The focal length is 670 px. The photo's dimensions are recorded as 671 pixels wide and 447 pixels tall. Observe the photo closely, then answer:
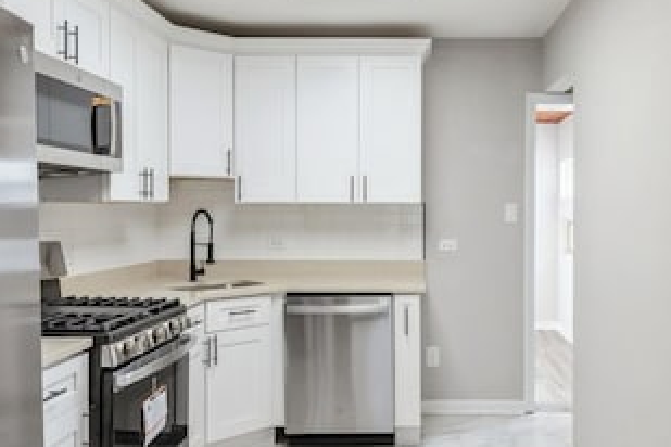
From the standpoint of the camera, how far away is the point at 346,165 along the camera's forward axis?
4.37 metres

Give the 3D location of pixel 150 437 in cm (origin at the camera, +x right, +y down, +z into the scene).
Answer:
(-74, 87, 288)

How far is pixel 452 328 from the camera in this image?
4.64 metres

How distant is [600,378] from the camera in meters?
3.07

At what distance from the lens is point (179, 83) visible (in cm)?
416

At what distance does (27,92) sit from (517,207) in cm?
354

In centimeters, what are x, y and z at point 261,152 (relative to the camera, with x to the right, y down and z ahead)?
(-45, -46, 439)

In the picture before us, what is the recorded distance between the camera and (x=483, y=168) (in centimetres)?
461

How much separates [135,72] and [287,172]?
1133 millimetres

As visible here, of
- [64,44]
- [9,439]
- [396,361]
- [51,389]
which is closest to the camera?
[9,439]

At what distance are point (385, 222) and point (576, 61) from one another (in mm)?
1716

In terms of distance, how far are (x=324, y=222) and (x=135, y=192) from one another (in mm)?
1417

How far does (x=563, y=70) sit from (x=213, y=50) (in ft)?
7.07

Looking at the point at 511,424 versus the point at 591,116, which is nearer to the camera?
the point at 591,116

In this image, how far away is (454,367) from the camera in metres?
4.65

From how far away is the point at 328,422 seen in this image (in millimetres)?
4032

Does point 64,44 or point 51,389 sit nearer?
point 51,389

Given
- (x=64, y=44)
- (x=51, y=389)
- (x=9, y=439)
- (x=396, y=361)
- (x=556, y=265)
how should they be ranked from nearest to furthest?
(x=9, y=439)
(x=51, y=389)
(x=64, y=44)
(x=396, y=361)
(x=556, y=265)

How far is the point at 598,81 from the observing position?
3084 millimetres

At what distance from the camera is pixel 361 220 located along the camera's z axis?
183 inches

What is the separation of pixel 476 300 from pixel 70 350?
9.49 feet

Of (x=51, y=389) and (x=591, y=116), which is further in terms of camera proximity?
(x=591, y=116)

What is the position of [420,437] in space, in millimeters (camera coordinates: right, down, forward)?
(529, 1293, 4094)
